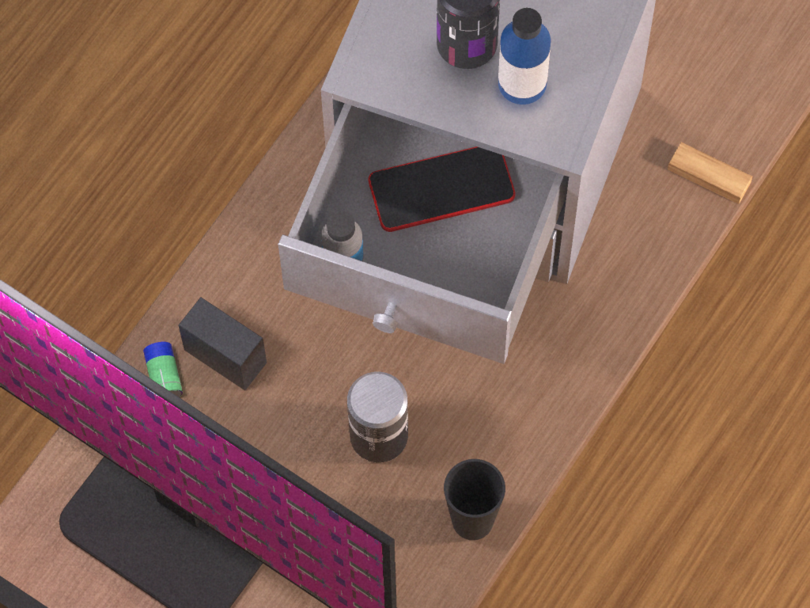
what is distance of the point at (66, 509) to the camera The depth is 2.85 metres.
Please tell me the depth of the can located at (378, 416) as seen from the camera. It's roughly 2.77 metres from the lens.
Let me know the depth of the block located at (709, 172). 2.99 metres from the camera.
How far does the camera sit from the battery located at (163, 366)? Its depth is about 2.89 metres.
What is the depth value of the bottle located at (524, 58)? Roughly 2.63 metres from the viewpoint.
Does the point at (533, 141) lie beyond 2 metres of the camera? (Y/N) Y
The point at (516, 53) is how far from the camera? Its depth is about 2.63 metres.
